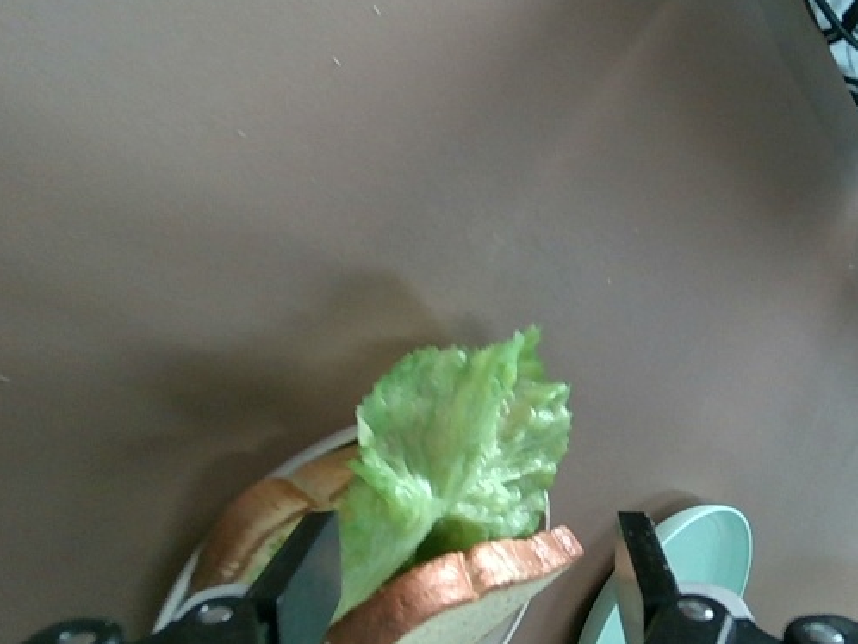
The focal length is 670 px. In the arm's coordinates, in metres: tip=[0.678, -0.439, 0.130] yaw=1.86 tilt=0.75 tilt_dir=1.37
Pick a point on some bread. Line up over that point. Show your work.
Bread: pixel (400, 637)
Going straight down, the gripper lands at: (272, 343)
Offset right in the image ~ -0.002 m
Offset up in the image ~ -0.078 m
Image right, in the arm's axes = (cos(yaw), sin(yaw)) = (cos(1.86), sin(1.86)) = (-0.285, 0.958)
Image up, in the arm's axes = (-sin(yaw), cos(yaw)) = (-0.958, -0.285)
Move = offset right * image right + offset up * image up = -0.002 * (-0.285, 0.958) + (-0.078) * (-0.958, -0.285) = (0.075, 0.020) m
New position = tip + move = (0.678, -0.439) + (0.075, 0.020) = (0.753, -0.419) m
Length of the move = sqrt(0.075**2 + 0.020**2) = 0.078 m
Lined up before moving (within 0.02 m)? 0.078 >= 0.02, so no
